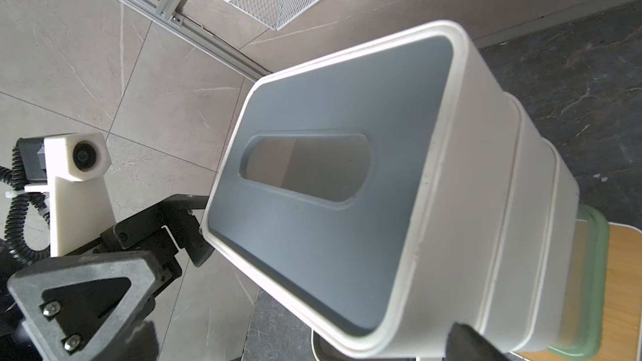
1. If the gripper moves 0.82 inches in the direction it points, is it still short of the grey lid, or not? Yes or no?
yes
